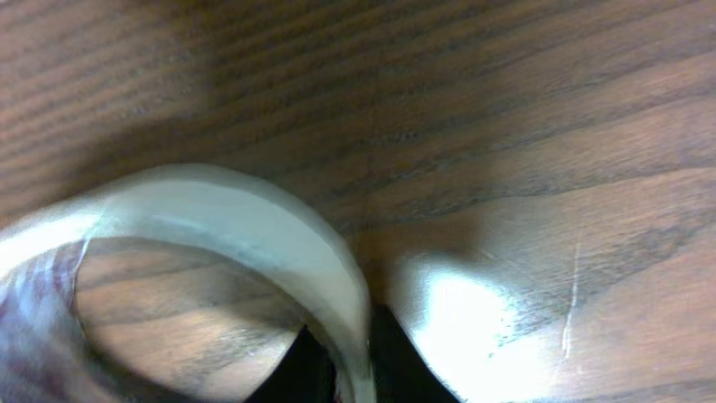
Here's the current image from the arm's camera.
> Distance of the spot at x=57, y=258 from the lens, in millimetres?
96 millimetres
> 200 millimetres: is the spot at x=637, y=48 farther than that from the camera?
no
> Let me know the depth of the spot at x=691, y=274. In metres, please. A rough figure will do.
0.09 metres
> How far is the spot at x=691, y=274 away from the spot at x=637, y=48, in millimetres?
57 millimetres
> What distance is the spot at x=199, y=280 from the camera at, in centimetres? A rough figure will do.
10 centimetres
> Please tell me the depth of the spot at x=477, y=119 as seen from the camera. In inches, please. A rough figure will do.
3 inches
